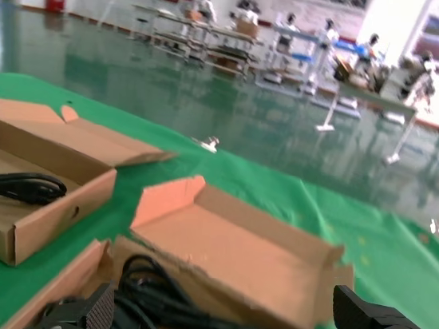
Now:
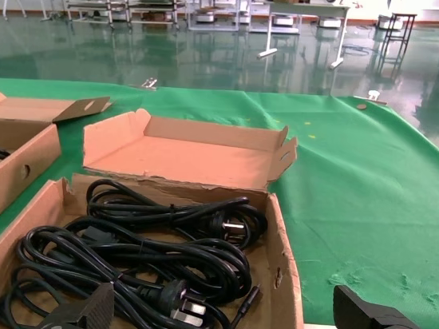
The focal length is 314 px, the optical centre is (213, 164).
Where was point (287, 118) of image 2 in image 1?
[341, 228]
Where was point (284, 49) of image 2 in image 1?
[341, 128]
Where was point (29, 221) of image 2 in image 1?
[62, 285]
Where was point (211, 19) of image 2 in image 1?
[278, 80]
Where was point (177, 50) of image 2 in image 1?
[237, 99]
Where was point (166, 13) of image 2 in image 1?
[238, 63]
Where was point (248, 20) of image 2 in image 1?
[313, 91]
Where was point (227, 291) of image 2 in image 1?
out of view
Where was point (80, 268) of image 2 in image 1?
out of view
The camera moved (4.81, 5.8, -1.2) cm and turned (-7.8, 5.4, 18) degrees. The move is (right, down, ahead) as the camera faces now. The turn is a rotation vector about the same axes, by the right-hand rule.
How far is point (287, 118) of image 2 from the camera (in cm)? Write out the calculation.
In image 1: (341, 228)
Lens distortion: small
Without the rotation = (341, 228) rotated by (7.8, -5.4, -18) degrees = (313, 148)
Disparity in y = 148 - 118 = 30 px
Pixels from centre = 148 - 164 = -16 px
Depth = (focal length × move down - pixels from centre × move ahead) / disparity = (314 × 5.8 - (-16) × (-1.2)) / 30 = (1821.2 - 19.2) / 30 = 1802 / 30 = 60.1 cm
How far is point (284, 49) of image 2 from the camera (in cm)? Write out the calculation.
In image 1: (341, 128)
Lens distortion: small
Without the rotation = (341, 128) rotated by (7.8, -5.4, -18) degrees = (288, 52)
Disparity in x = 288 - 284 = 4 px, too small to triangulate
Estimated depth ≈ 356.0 cm
